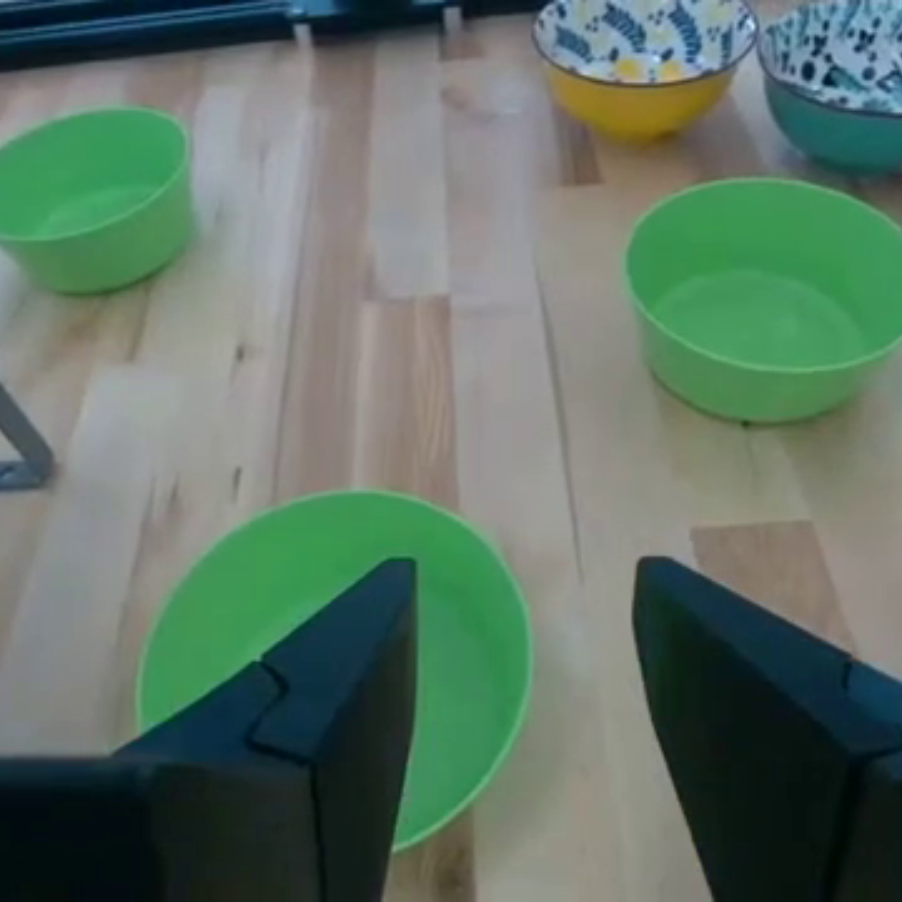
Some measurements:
[request] Which horizontal and vertical shift centers the end effector on the plain green bowl at <777, 271>? (Unit: cm)
[reply] Right 14.1 centimeters and up 0.8 centimeters
[request] How far must the end effector move forward until its tips are level with the plain green bowl at <777, 271>? (Unit: cm)
[reply] ~29.5 centimeters
